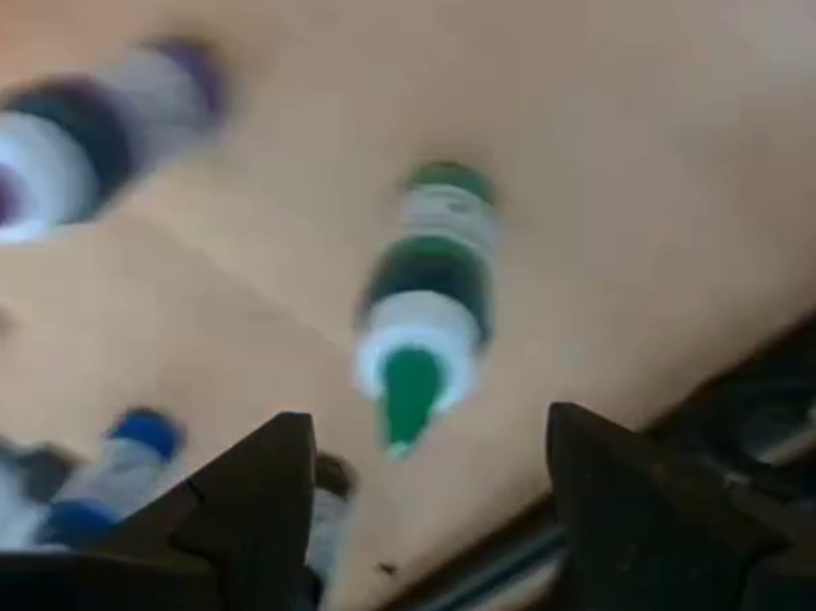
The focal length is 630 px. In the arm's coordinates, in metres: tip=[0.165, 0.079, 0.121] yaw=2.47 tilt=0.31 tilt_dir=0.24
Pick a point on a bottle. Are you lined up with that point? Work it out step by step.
Bottle: pixel (423, 316)
Going straight down, the gripper lands at: (475, 173)
Gap right in the picture ≈ -0.007 m
Gap up in the picture ≈ -0.006 m
Picture right, in the arm's axes = (cos(yaw), sin(yaw)) = (cos(2.47), sin(2.47)) = (-0.783, 0.622)
Picture up, in the arm's axes = (-sin(yaw), cos(yaw)) = (-0.622, -0.783)
Move = gap right × picture right + gap up × picture up = -0.007 × (-0.783, 0.622) + (-0.006) × (-0.622, -0.783) = (0.009, 0.000) m
New position = tip + move = (0.165, 0.079) + (0.009, 0.000) = (0.174, 0.079) m
Length of the move = √(0.009² + 0.000²) = 0.009 m
Lined up (within 0.02 m)? 0.009 < 0.02, so yes
